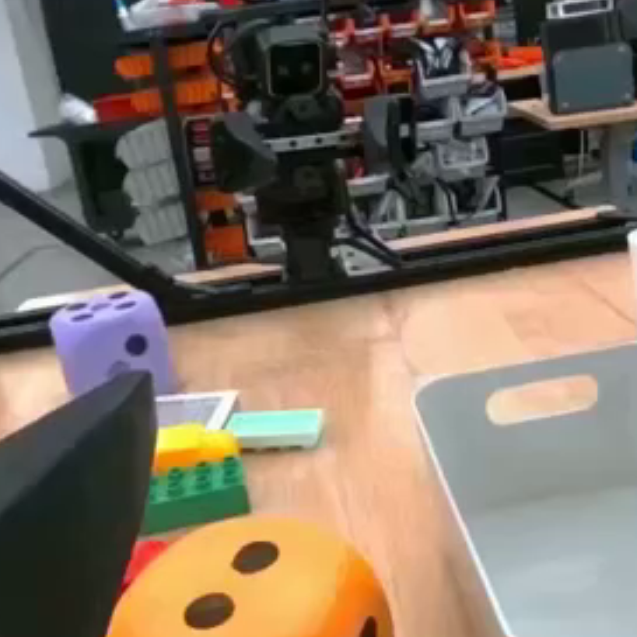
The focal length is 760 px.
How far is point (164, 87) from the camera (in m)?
2.679
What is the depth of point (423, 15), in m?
2.259
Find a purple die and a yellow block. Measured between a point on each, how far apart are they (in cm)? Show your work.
Purple die: pixel (110, 337), depth ~ 56.6 cm
Yellow block: pixel (187, 446), depth ~ 45.0 cm
Gap across the image ~ 9.9 cm
Depth gap = 56.6 - 45.0 = 11.6 cm
Total distance = sqrt(gap across the image**2 + depth gap**2) = sqrt(9.9**2 + 11.6**2) = 15.3 cm
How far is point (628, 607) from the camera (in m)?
0.318
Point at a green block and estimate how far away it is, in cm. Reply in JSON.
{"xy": [199, 495], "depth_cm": 42.1}
